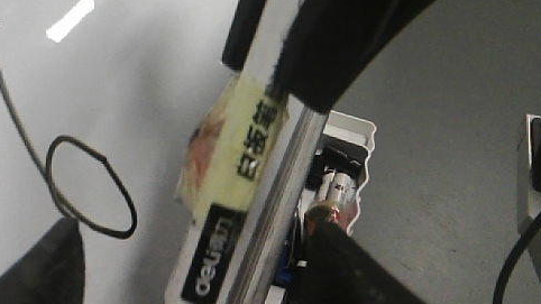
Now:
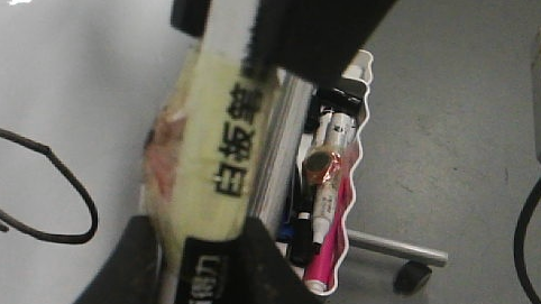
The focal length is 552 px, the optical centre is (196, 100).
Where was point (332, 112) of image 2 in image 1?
[335, 172]
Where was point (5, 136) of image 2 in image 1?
[75, 143]
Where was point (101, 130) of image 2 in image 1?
[146, 150]
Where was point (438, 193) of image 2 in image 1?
[435, 274]
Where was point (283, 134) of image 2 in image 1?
[290, 176]
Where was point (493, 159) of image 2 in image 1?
[492, 246]
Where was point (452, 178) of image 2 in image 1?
[451, 261]
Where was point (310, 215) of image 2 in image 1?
[308, 263]
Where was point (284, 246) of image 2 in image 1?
[281, 291]
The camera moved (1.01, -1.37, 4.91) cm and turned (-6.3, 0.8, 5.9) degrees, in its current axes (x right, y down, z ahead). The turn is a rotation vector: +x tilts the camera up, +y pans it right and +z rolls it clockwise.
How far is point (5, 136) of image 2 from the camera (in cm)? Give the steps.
Match in image 1: (75, 143)
Lens distortion: small
Without the rotation = (75, 143) rotated by (6.3, -0.8, -5.9) degrees = (69, 95)
Shift in x = 69 - 5 = 64 px
Pixels from centre = 69 - 196 = -127 px
Depth = (focal length * move right - pixels from centre * move ahead) / shift = (552 * 1.01 - (-127) * 4.91) / 64 = (557.52 - (-623.57)) / 64 = 1181.09 / 64 = 18.5 cm
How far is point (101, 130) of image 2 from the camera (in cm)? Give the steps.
Match in image 1: (146, 150)
Lens distortion: small
Without the rotation = (146, 150) rotated by (6.3, -0.8, -5.9) degrees = (141, 95)
Shift in x = 141 - 101 = 40 px
Pixels from centre = 141 - 196 = -55 px
Depth = (focal length * move right - pixels from centre * move ahead) / shift = (552 * 1.01 - (-55) * 4.91) / 40 = (557.52 - (-270.05)) / 40 = 827.57 / 40 = 20.7 cm
